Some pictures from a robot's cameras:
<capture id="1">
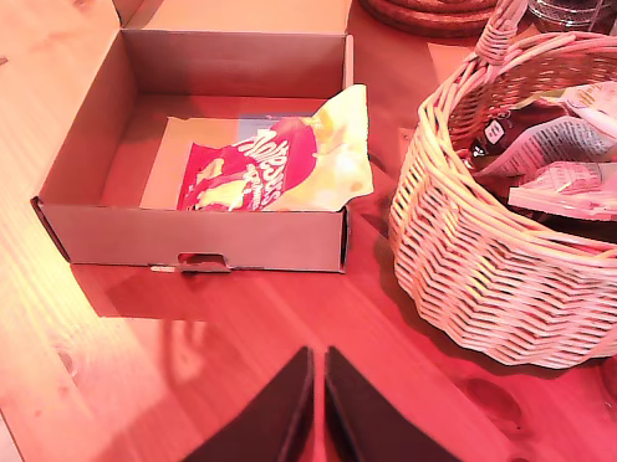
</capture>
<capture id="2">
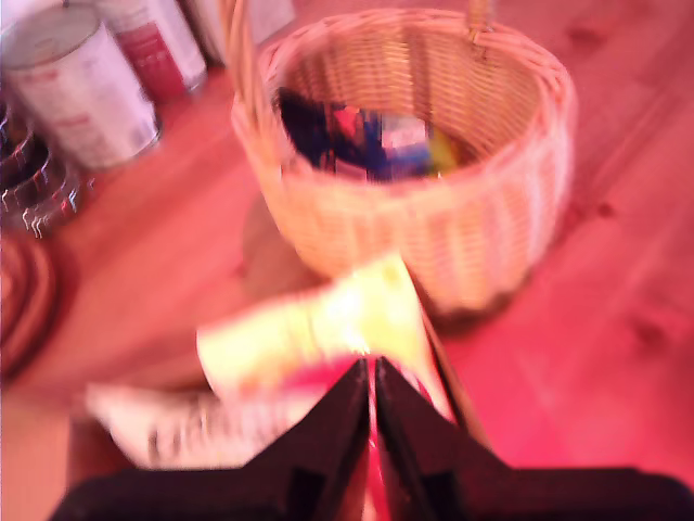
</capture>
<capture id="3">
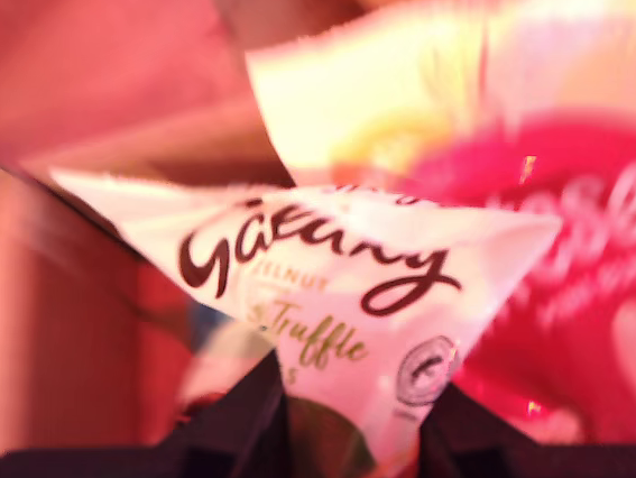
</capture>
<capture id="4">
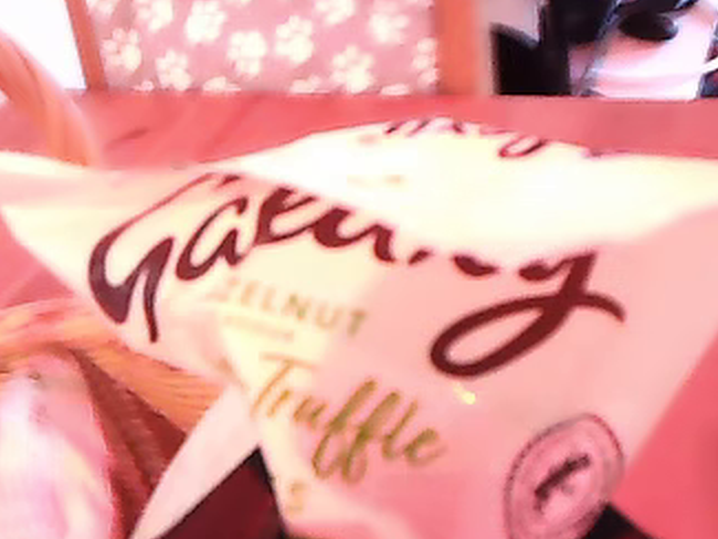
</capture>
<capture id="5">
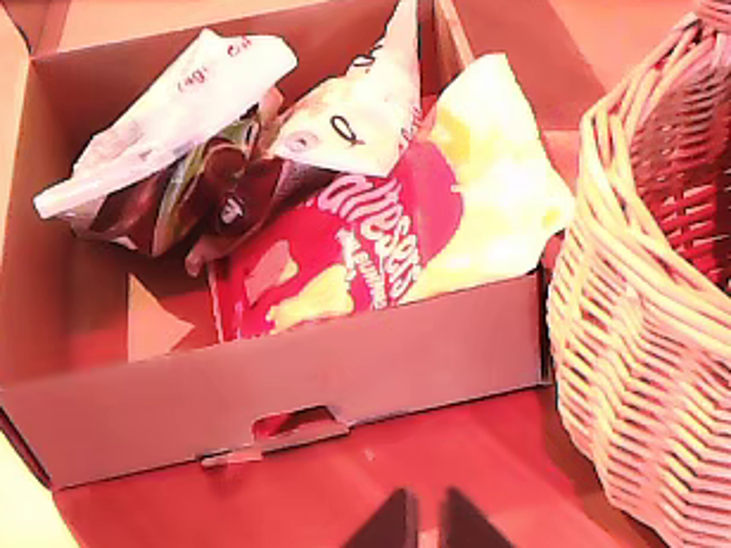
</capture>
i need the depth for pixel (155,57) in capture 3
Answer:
25.3 cm
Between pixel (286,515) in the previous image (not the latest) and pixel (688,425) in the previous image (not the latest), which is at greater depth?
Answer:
Pixel (688,425) in the previous image (not the latest)
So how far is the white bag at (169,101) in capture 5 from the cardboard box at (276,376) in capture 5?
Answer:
13.2 cm
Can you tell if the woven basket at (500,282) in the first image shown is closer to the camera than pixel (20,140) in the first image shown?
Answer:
Yes
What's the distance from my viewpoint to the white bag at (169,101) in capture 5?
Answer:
44.3 cm
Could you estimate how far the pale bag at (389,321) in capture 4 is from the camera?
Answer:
10.0 cm
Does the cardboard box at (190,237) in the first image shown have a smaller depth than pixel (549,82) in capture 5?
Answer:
Yes
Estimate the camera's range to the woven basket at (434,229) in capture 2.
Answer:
25.4 cm
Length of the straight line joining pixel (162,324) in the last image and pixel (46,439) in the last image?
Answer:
8.7 cm
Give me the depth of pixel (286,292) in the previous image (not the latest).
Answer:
10.5 cm
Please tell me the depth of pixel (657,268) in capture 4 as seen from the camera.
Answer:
10.0 cm
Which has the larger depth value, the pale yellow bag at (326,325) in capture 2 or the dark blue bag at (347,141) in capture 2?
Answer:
The dark blue bag
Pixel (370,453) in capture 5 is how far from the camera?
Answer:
40.7 cm
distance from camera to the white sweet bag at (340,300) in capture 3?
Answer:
10.0 cm
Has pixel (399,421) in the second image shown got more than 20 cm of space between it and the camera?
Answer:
No
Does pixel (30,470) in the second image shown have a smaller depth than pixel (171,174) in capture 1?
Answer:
Yes
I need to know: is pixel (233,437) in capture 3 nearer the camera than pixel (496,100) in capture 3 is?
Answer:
Yes
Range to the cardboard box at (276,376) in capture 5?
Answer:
38.1 cm
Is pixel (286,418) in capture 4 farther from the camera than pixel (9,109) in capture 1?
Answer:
No
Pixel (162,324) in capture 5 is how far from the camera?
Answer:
46.6 cm
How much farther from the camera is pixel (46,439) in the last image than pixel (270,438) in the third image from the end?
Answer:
30.3 cm
